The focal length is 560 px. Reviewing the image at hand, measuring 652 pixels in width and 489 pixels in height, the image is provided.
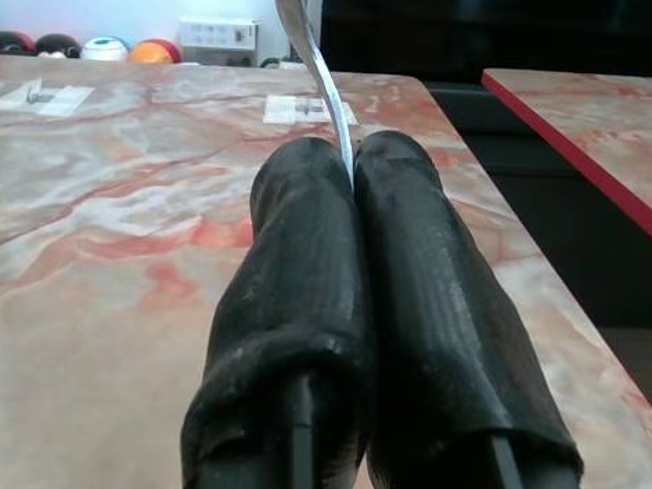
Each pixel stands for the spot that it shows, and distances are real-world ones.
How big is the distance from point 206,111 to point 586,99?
490 mm

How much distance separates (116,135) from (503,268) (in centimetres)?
37.5

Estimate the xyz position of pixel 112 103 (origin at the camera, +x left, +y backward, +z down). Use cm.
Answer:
(24.0, -61.7, -15.9)

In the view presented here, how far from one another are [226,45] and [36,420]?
1118mm

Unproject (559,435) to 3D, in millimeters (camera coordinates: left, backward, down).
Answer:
(-28, -67, 23)

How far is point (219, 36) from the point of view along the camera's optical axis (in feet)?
3.956

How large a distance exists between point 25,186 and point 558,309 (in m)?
0.383

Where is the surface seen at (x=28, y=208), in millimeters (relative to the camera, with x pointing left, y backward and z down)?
(208, -385, -25)

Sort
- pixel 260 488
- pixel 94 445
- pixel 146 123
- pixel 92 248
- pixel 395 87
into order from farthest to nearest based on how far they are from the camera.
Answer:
pixel 395 87 → pixel 146 123 → pixel 92 248 → pixel 94 445 → pixel 260 488

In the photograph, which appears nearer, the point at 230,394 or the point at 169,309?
the point at 230,394

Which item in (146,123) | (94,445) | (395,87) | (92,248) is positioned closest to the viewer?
(94,445)

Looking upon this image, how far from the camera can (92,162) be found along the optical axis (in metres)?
0.461

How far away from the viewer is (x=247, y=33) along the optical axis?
3.942 ft

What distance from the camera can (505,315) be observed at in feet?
0.237

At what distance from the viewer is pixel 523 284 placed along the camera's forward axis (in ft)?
1.128

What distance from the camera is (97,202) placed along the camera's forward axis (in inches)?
15.73

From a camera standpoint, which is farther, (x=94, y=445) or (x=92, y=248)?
(x=92, y=248)

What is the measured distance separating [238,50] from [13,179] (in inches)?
35.04

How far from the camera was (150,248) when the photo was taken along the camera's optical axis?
0.349 meters

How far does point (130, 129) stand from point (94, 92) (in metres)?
0.150

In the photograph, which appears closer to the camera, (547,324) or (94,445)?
(94,445)

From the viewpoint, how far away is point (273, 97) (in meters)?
0.680

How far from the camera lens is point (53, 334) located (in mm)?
274
